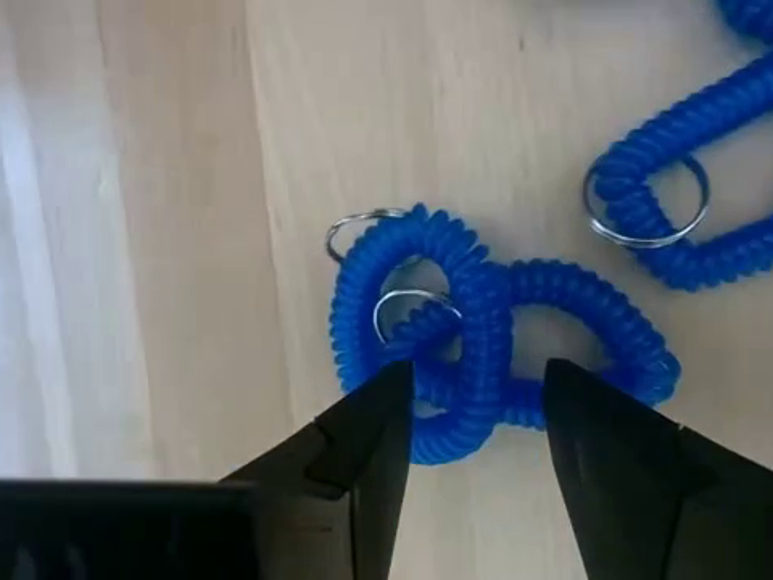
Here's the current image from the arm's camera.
<question>In the wrist camera image, what side-to-side and up-down translation aligns the tool tip with the twisted blue keychain located at (475,323) (cm)?</question>
<answer>0.1cm to the left, 1.2cm up</answer>
<question>how far do I still have to push forward to be even with the twisted blue keychain located at (475,323)
Give it in cm.</question>
<answer>0.6cm</answer>
